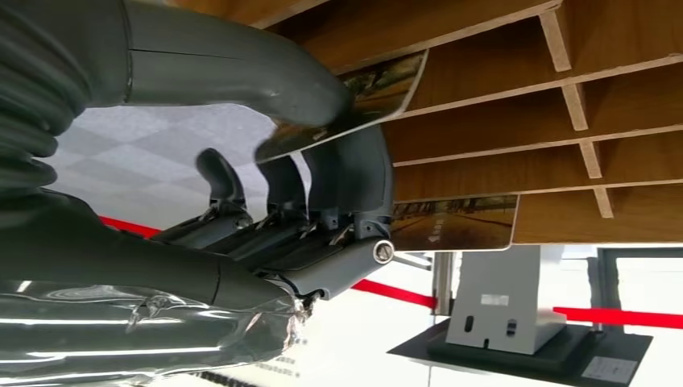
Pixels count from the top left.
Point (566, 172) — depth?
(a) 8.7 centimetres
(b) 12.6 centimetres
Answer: b
